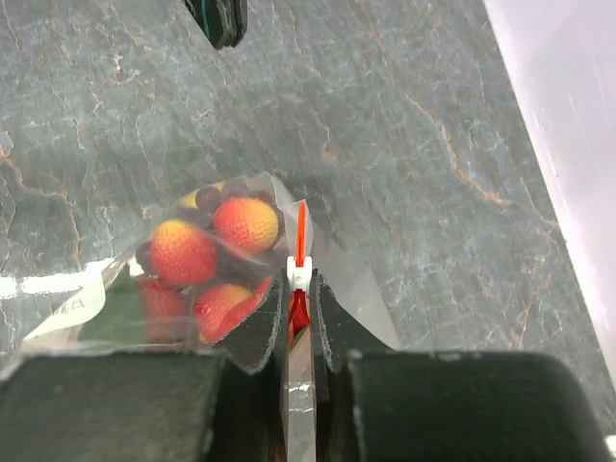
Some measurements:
Would you say the spot at pixel (407, 60) or the spot at pixel (612, 163) is farther from the camera?
[A] the spot at pixel (612, 163) [B] the spot at pixel (407, 60)
=> [B]
hey which is further back, the spot at pixel (411, 246) or the spot at pixel (332, 329)
[A] the spot at pixel (411, 246) [B] the spot at pixel (332, 329)
=> [A]
Quick one: the spot at pixel (562, 200) or the spot at pixel (100, 130), which is farther out from the camera?
[A] the spot at pixel (562, 200) [B] the spot at pixel (100, 130)
=> [A]
Tell me the distance from the viewpoint to the spot at pixel (397, 81).
[A] 23 centimetres [B] 46 centimetres [C] 11 centimetres
=> [B]
how far between the spot at pixel (407, 60) and the spot at pixel (562, 200)
[A] 26 centimetres [B] 6 centimetres [C] 12 centimetres [D] 53 centimetres
=> [A]
